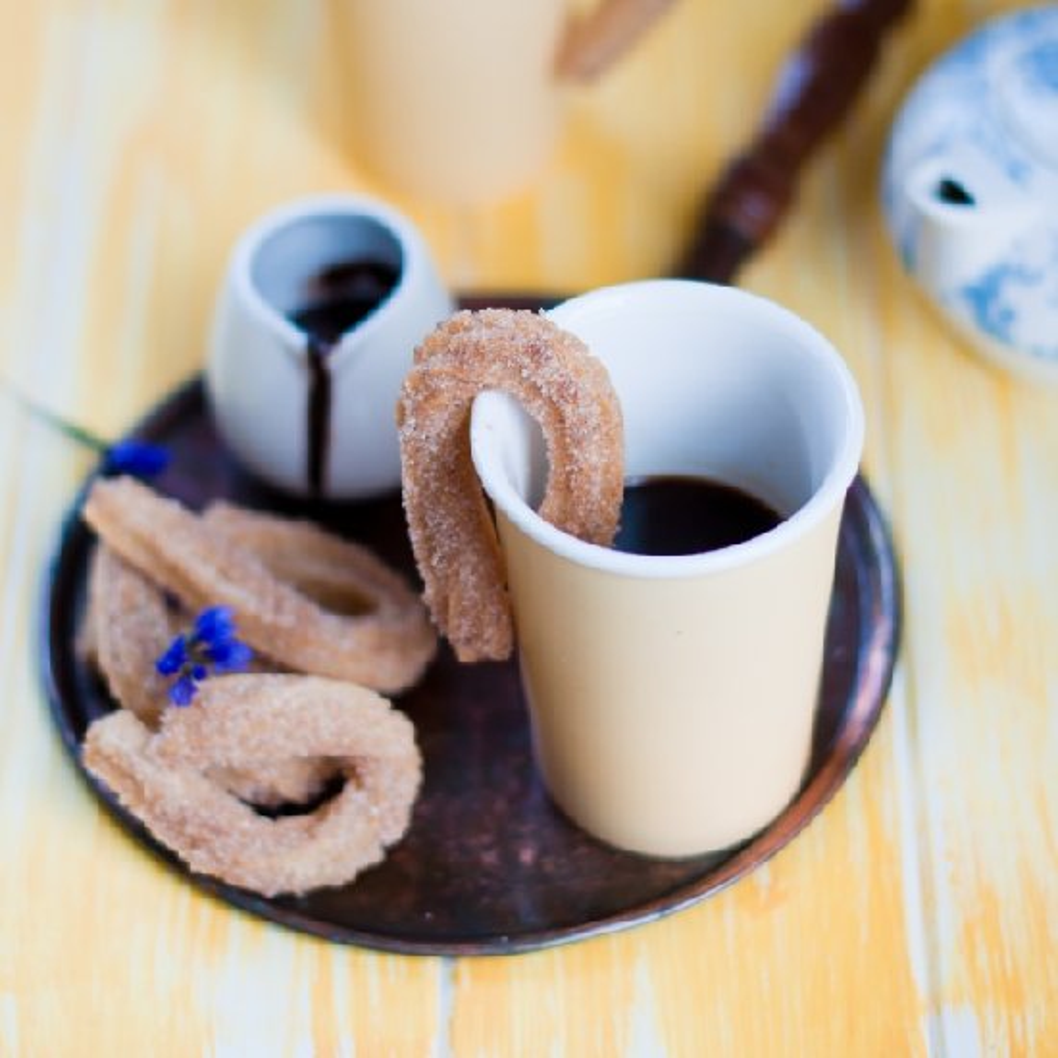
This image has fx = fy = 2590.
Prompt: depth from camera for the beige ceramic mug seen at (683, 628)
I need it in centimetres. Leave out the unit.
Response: 50.3

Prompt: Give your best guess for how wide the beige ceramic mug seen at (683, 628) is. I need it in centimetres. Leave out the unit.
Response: 6.7

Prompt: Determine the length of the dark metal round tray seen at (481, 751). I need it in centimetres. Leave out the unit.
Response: 17.5

